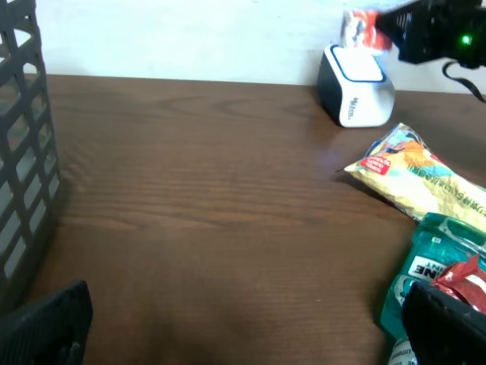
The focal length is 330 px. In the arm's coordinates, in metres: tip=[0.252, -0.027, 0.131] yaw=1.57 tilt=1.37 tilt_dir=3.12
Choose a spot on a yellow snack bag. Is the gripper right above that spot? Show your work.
Yellow snack bag: at (401, 170)
Spot straight below the gripper: below the image
Offset right in the image ≈ 0.173 m
Offset up in the image ≈ 0.220 m
Image right, in the arm's axes = (cos(yaw), sin(yaw)) = (cos(1.57), sin(1.57)) = (0.001, 1.000)
Image up, in the arm's axes = (-sin(yaw), cos(yaw)) = (-1.000, 0.001)
Move = offset right × image right + offset up × image up = 0.173 × (0.001, 1.000) + 0.220 × (-1.000, 0.001) = (-0.220, 0.173) m
New position = tip + move = (0.252, -0.027) + (-0.220, 0.173) = (0.032, 0.146) m
Length of the move = √((-0.220)² + 0.173²) = 0.280 m
Lined up (within 0.02 m)? 0.280 ≥ 0.02, so no
